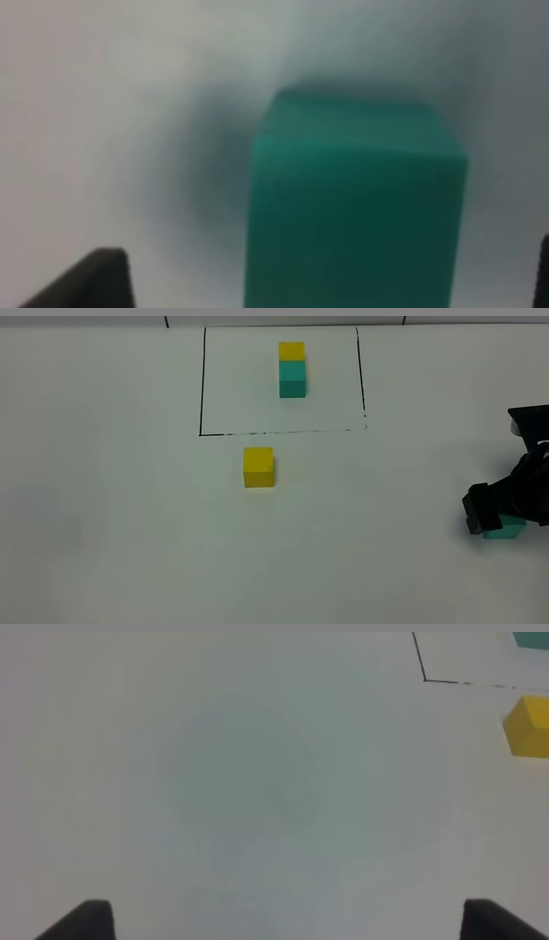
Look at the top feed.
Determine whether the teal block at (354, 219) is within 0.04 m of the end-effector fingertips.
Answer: yes
